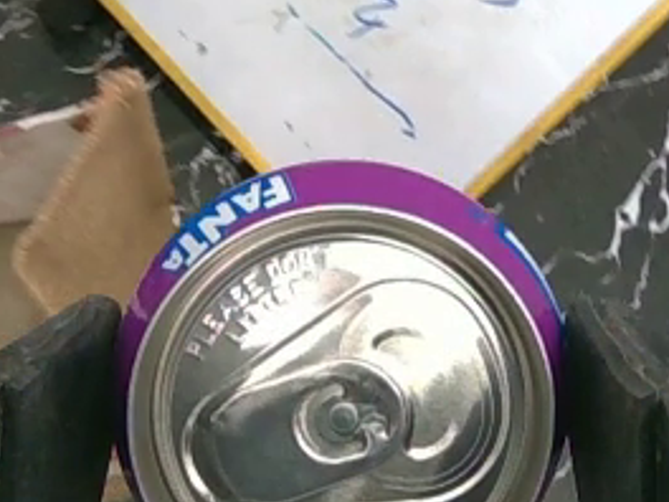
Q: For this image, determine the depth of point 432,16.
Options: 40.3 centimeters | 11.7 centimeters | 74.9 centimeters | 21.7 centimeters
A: 40.3 centimeters
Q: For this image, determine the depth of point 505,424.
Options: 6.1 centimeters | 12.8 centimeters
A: 12.8 centimeters
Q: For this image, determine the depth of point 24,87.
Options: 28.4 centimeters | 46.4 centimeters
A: 46.4 centimeters
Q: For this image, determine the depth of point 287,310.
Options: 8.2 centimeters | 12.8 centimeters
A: 12.8 centimeters
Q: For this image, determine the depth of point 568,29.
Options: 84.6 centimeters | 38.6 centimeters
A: 38.6 centimeters
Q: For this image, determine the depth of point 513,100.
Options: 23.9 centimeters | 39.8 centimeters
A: 39.8 centimeters
